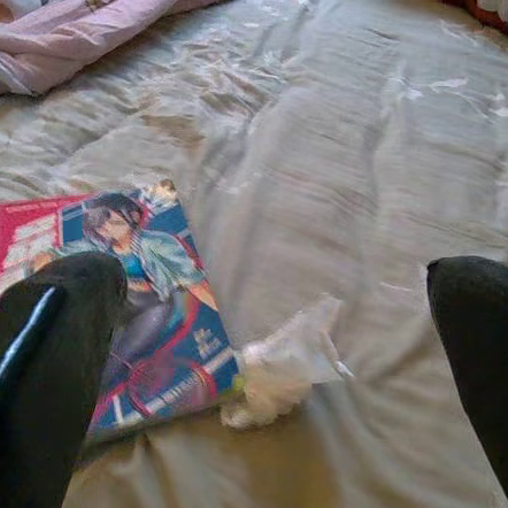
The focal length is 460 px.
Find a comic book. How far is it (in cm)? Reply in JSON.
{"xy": [171, 364], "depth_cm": 28.9}
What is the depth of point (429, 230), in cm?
43.9
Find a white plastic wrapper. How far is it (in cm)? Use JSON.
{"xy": [294, 359], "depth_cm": 29.3}
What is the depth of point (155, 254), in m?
0.349
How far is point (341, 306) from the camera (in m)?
0.360
